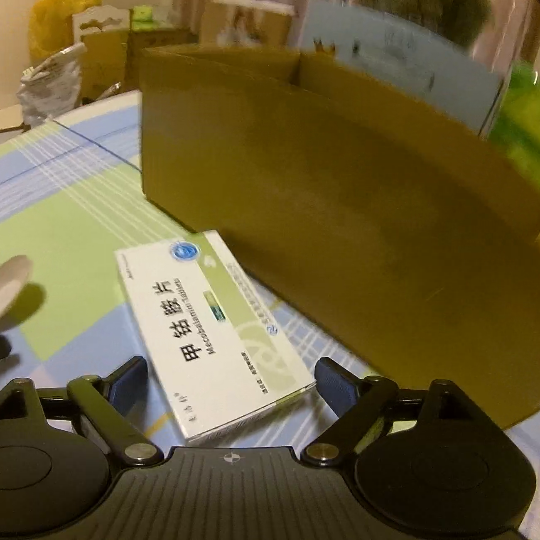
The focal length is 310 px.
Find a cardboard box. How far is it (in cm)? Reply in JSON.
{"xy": [357, 216], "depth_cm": 13.1}
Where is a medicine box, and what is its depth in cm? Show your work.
Pixel: (212, 328)
Edges: (146, 351), (261, 299)
Apparent span = √((261 − 146)² + (351 − 299)²) = 126 px
Actual span ≈ 6.6 cm
Depth = focal length × actual span ÷ apparent span = 310 × 6.6 ÷ 126 = 16.2 cm
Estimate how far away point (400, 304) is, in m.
0.139
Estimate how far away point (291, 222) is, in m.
0.160
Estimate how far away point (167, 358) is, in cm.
13.9
